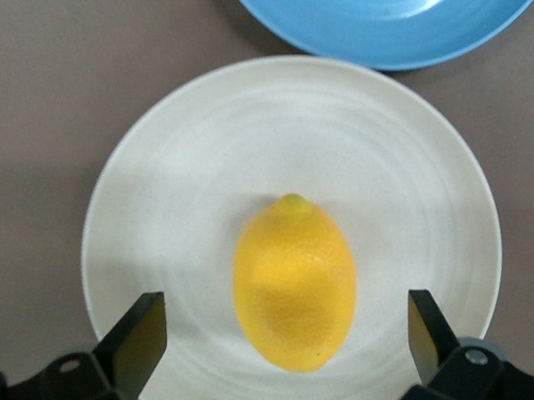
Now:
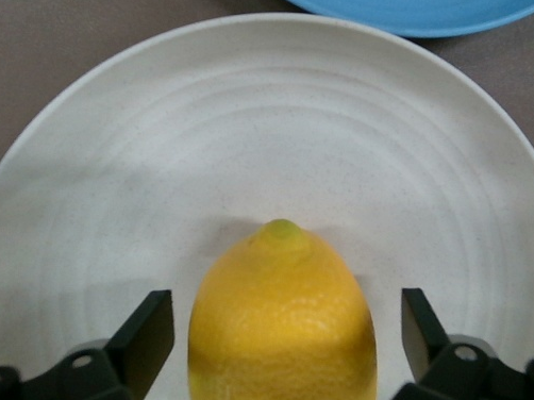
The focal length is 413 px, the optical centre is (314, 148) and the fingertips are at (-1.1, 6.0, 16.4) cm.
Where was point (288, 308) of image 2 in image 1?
[296, 246]
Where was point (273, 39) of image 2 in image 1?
[288, 72]
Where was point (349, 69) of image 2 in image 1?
[341, 91]
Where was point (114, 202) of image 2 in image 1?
[177, 184]
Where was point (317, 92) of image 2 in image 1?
[318, 106]
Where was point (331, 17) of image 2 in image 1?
[327, 58]
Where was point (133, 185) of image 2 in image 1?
[190, 172]
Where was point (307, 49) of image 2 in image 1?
[311, 78]
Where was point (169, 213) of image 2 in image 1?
[215, 191]
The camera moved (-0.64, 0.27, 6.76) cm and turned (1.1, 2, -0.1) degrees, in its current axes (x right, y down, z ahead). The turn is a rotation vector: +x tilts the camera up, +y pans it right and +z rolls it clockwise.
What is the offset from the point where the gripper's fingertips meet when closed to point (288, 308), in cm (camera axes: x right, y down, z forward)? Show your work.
Match in image 1: (296, 246)
Lens distortion: small
With the camera's turn undone = (296, 246) rotated by (-1.1, -2, 0.1) degrees = (281, 255)
Parallax in y = 255 - 308 = -53 px
Pixels from centre = 255 - 148 = 107 px
Depth = (focal length · move down - pixels from centre · move ahead) / parallax = (413 · 0.27 - 107 · 6.76) / (-53) = (111.51 - 723.32) / (-53) = -611.81 / (-53) = 11.5 cm
Right of the camera = (x - centre x) · depth / focal length = (288 - 314) · 11.5 / 413 = -0.7 cm
Down from the camera = (y - centre y) · depth / focal length = (308 - 148) · 11.5 / 413 = 4.5 cm
From the fingertips = (right, down, depth) - fingertips = (-0.7, 4.5, 11.5) - (-1.1, 6.0, 16.4) = (0.4, -1.5, -4.9) cm
Between the fingers? no
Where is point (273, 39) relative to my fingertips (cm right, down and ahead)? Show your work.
Match in image 1: (288, 72)
Lens distortion: small
With the camera's turn undone = (288, 72) rotated by (-1.1, -2, 0.1) degrees = (274, 80)
Parallax in y = 80 - 39 = 41 px
Pixels from centre = 80 - 148 = -68 px
Depth = (focal length · move down - pixels from centre · move ahead) / parallax = (413 · 0.27 - (-68) · 6.76) / 41 = (111.51 - (-459.68)) / 41 = 571.19 / 41 = 13.9 cm
Right of the camera = (x - centre x) · depth / focal length = (273 - 314) · 13.9 / 413 = -1.4 cm
Down from the camera = (y - centre y) · depth / focal length = (39 - 148) · 13.9 / 413 = -3.7 cm
From the fingertips = (right, down, depth) - fingertips = (-1.4, -3.7, 13.9) - (-1.1, 6.0, 16.4) = (-0.3, -9.7, -2.5) cm
Between the fingers? no
